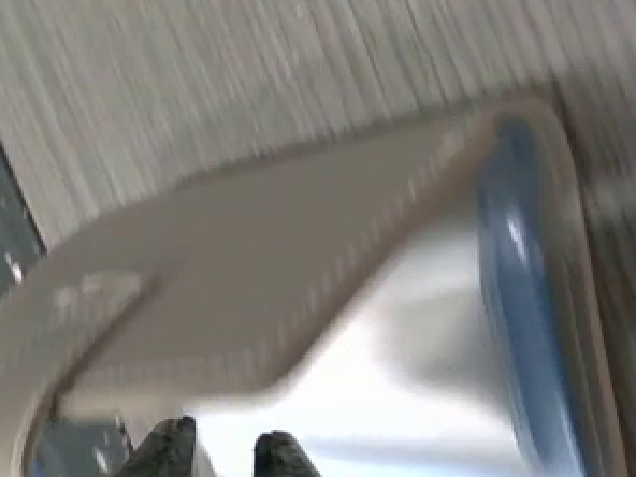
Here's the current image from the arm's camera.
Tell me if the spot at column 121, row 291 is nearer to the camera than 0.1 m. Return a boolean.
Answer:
False
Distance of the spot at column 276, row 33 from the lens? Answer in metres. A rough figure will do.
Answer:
About 0.18 m
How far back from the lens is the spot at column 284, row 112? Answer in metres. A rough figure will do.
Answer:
About 0.19 m
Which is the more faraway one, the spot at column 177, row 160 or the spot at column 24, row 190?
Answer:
The spot at column 24, row 190
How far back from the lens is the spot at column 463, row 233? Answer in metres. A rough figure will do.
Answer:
About 0.15 m
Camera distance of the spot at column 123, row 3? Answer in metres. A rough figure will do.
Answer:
About 0.21 m
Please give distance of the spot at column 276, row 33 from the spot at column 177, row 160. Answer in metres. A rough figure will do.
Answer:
About 0.04 m
